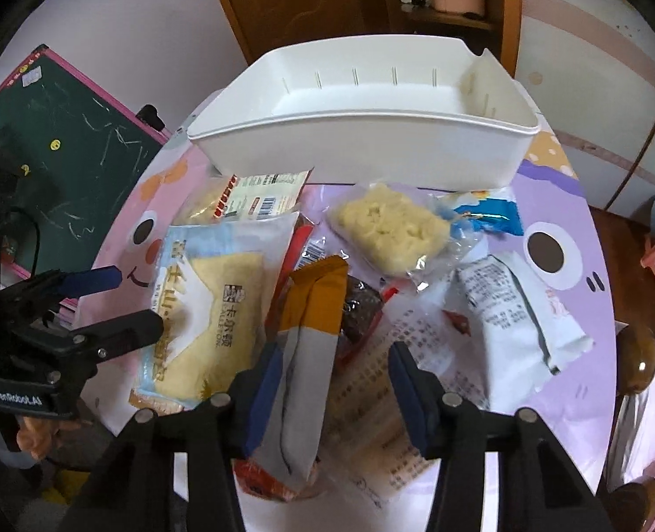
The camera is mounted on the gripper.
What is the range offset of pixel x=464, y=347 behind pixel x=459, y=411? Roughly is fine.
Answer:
approximately 66 mm
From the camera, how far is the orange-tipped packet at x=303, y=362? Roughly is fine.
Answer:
approximately 129 mm
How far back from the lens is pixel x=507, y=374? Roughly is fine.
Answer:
approximately 92 mm
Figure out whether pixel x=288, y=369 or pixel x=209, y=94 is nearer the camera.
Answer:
pixel x=288, y=369
